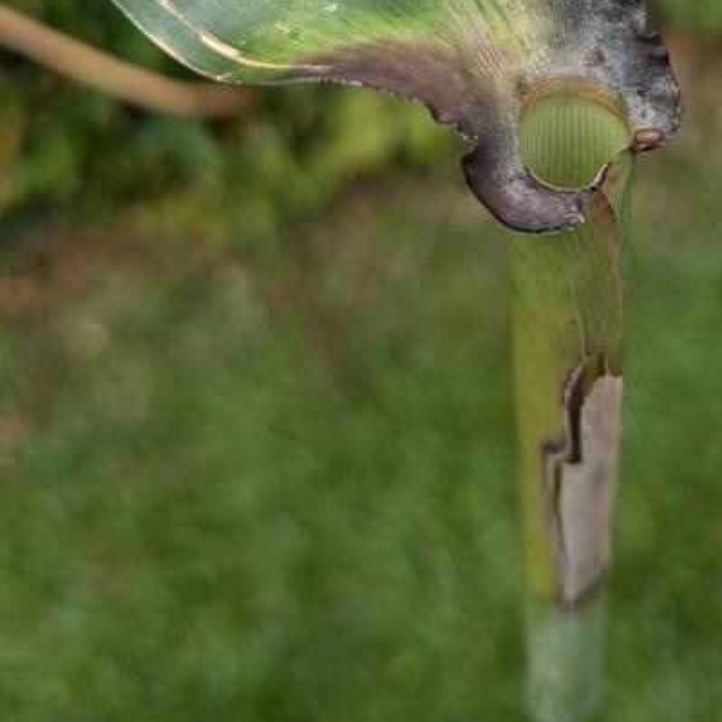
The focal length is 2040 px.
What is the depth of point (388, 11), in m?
0.14
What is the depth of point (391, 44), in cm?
14.2
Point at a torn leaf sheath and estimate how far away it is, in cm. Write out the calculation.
Pixel: (570, 393)
Endpoints: (563, 607), (617, 161)
Size in the image = √((617 - 563)² + (607 - 161)²) = 449 px
Actual size ≈ 3.6 cm
Depth = focal length × actual size / size in the image = 2040 × 3.6 / 449 = 16.4 cm
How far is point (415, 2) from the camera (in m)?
0.14
